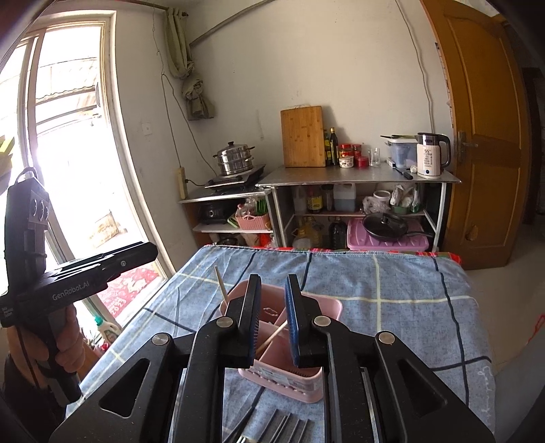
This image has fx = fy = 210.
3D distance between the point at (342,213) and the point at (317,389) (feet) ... 4.3
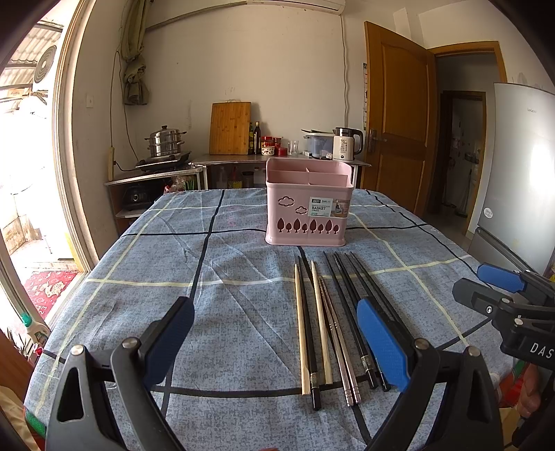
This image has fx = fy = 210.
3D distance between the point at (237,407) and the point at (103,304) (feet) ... 0.7
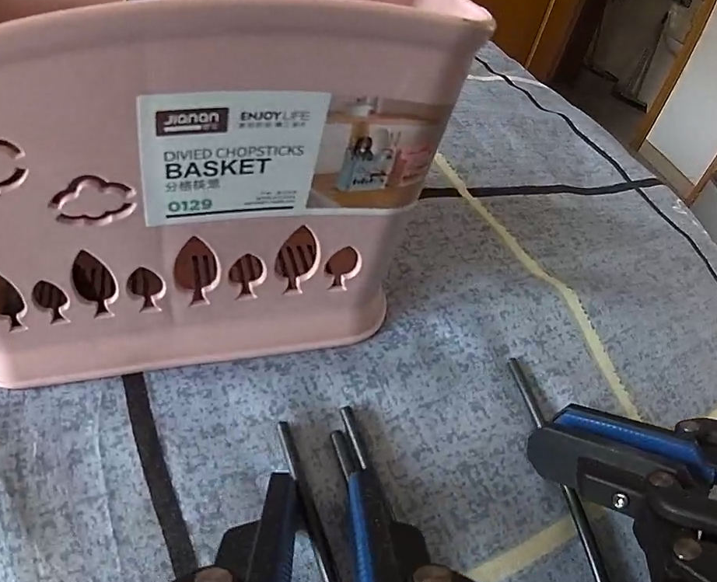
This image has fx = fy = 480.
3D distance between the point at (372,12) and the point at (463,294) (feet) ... 0.4
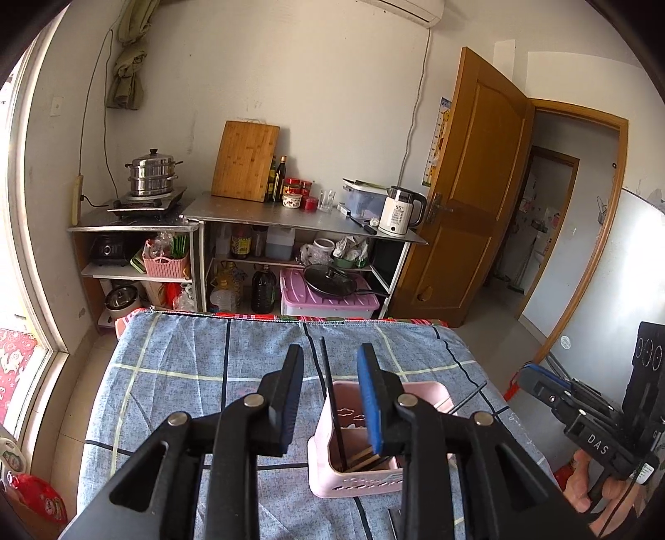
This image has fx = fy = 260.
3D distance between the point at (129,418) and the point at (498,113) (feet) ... 6.5
